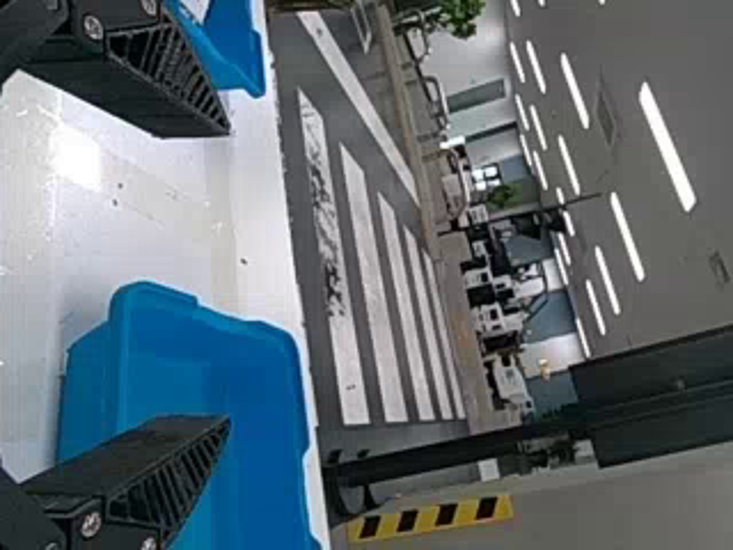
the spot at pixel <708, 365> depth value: 1.5 m.
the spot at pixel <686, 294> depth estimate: 4.6 m.
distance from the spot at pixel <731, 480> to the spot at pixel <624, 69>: 4.0 m.
